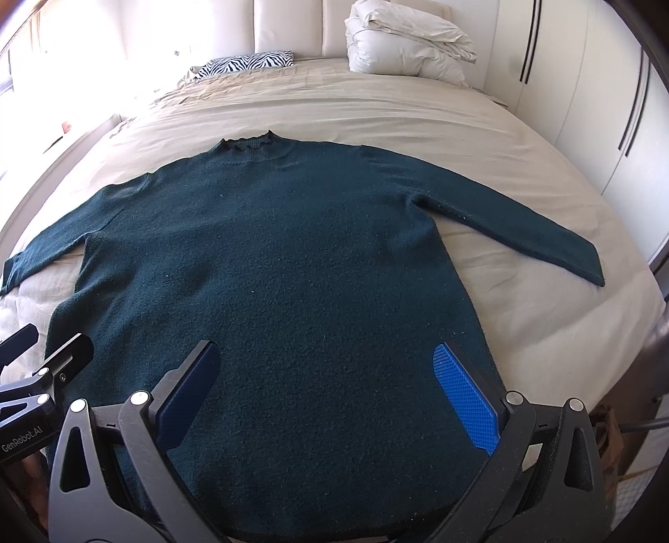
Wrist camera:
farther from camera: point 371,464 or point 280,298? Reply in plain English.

Depth comparison of point 371,464 and point 280,298: the farther is point 280,298.

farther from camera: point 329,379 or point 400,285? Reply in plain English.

Depth comparison of point 329,379 and point 400,285: the farther is point 400,285.

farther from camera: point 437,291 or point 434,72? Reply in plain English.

Depth comparison of point 437,291 and point 434,72: the farther is point 434,72.

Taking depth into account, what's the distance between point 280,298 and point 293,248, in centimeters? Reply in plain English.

Between point 280,298 and point 293,248, the distance is 5.6 cm.

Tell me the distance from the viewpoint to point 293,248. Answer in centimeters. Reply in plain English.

Point 293,248 sits 24.7 cm from the camera.

